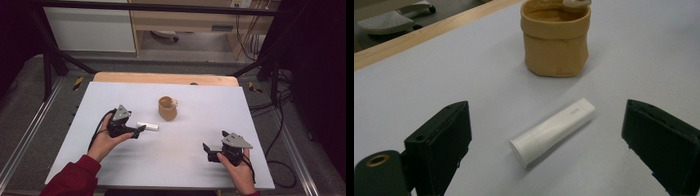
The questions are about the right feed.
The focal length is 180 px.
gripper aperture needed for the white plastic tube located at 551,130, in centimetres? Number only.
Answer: 2.3
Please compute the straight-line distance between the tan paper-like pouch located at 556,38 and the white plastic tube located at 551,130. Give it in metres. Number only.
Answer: 0.095
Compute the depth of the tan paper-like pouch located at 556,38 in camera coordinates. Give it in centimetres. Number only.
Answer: 18.6
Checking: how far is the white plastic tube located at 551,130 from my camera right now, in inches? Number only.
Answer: 6.4
